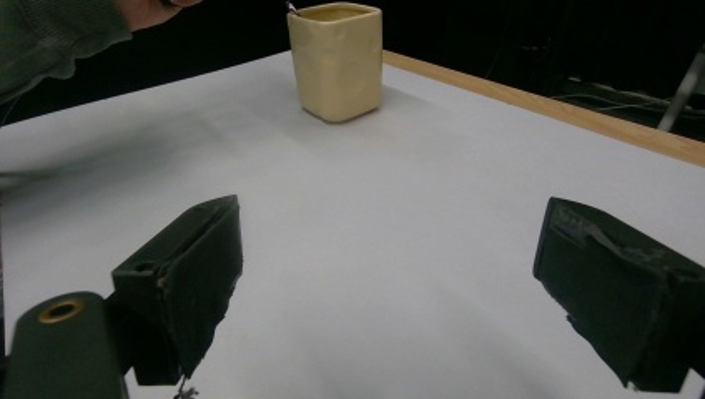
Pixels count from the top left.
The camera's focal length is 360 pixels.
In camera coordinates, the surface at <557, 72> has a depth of 1552 mm.
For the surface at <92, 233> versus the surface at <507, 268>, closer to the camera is the surface at <507, 268>.
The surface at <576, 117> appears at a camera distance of 444 mm.
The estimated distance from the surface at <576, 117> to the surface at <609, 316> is 454 mm.
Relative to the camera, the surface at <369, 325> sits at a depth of 214 mm.
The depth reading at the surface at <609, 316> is 71 mm.
